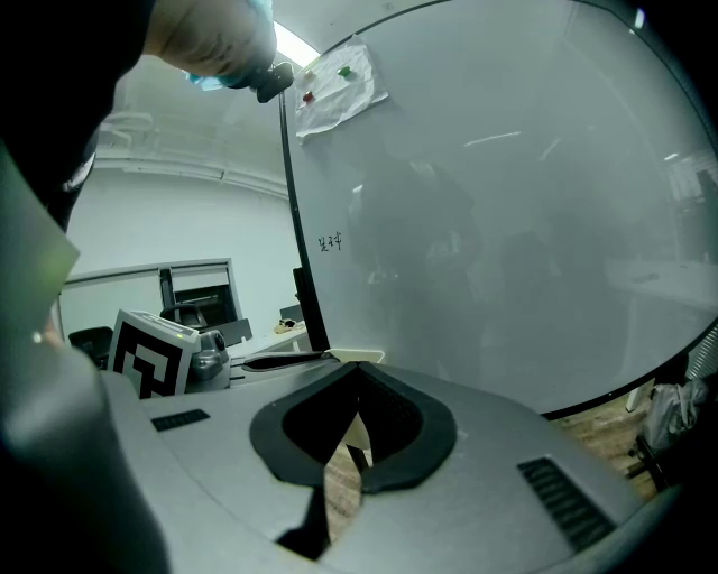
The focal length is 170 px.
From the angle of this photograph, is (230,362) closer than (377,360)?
Yes

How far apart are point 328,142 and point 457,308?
0.343m

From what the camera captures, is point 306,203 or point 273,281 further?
point 273,281

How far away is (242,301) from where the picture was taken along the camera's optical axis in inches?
72.90

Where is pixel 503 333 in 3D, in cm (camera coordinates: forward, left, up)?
(16.8, -17.7, -6.1)

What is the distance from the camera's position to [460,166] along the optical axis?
0.167m

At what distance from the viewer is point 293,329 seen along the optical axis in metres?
1.813

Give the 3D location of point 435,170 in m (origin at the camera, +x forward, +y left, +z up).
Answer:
(0.182, -0.098, 0.145)

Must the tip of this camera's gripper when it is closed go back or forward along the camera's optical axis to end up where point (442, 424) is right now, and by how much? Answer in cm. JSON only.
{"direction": "back", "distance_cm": 6.2}

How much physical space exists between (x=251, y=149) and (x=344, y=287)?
3065 mm

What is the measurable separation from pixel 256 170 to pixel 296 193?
238.8 centimetres

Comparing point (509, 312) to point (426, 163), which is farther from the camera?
point (426, 163)

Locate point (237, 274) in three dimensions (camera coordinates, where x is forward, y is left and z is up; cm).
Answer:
(185.1, 151.9, 12.8)

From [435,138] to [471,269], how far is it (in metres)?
0.180

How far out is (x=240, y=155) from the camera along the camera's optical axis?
1.859 meters

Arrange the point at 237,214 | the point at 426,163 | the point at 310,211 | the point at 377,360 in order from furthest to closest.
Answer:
1. the point at 237,214
2. the point at 310,211
3. the point at 377,360
4. the point at 426,163

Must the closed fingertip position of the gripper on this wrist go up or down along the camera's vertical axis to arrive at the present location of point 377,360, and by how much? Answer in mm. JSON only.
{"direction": "down", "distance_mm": 64}

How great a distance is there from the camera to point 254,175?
1.805 m

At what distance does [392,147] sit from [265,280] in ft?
7.665

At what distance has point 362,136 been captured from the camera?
8.65 inches

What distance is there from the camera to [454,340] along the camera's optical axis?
20.0 centimetres

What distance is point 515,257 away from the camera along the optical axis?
153mm

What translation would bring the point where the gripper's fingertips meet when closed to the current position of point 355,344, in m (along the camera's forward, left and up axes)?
(0.173, 0.000, -0.050)

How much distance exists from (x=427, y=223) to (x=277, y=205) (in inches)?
113.09

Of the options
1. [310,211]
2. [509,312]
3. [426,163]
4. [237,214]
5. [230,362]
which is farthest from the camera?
[237,214]

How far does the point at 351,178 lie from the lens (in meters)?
0.241

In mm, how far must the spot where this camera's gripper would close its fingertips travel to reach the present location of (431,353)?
160
